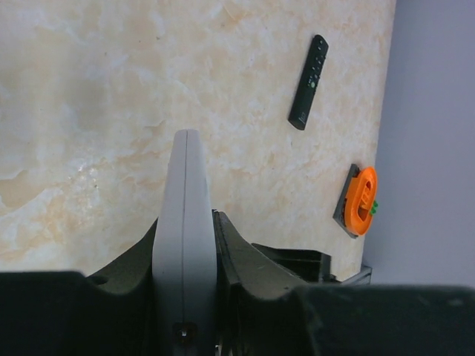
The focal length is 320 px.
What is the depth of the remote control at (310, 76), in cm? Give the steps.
Physical span: about 15.5 cm
Edges: (295, 127), (322, 37)
Span in pixels = sqrt((322 - 295)^2 + (127 - 37)^2) = 94 px
Depth = focal length * physical span / span in pixels = 320 * 15.5 / 94 = 52.8 cm
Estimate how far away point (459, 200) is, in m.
0.696
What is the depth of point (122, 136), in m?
0.320
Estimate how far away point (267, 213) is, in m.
0.503
